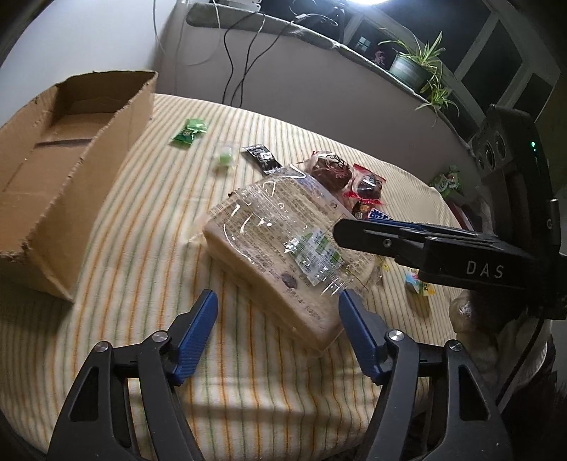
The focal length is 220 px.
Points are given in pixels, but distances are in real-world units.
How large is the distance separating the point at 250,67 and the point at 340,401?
0.683 meters

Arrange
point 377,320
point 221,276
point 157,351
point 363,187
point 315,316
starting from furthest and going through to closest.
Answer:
point 363,187, point 221,276, point 315,316, point 377,320, point 157,351

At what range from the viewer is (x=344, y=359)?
0.442 ft

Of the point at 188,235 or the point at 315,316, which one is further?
the point at 188,235

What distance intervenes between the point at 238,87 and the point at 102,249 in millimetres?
594

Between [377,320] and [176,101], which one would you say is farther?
[176,101]

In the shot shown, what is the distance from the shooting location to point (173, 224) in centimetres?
14.9

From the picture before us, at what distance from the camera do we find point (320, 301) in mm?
123

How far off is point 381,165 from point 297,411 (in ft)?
1.377

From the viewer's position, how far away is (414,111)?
1.849 feet

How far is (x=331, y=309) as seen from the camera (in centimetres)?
12.2

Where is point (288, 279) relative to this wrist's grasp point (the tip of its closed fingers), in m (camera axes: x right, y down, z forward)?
(0.006, -0.009, -0.006)

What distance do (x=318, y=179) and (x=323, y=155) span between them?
30 millimetres

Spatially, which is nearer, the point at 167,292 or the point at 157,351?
the point at 157,351

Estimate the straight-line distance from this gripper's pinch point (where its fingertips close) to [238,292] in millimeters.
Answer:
28

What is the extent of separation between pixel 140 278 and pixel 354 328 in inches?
4.96

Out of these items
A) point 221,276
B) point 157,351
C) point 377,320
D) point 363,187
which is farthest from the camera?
point 363,187

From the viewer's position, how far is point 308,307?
11.9 centimetres

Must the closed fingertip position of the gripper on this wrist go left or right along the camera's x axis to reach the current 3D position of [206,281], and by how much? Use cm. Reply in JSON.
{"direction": "left", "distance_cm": 4.7}

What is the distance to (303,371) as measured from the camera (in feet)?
0.395

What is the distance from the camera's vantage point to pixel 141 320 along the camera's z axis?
0.102m

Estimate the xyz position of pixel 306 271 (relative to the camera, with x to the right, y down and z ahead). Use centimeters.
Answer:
(1.6, 2.2, 12.9)

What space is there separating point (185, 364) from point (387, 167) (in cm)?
45.0

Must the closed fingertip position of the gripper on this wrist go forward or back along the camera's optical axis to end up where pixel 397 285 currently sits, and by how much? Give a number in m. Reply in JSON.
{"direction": "forward", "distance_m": 0.071}

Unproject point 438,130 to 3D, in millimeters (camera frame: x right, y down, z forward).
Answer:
(623, -411, 609)

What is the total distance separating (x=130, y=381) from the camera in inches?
3.06

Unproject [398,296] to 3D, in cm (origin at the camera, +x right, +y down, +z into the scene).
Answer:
(12.3, 6.3, 19.3)
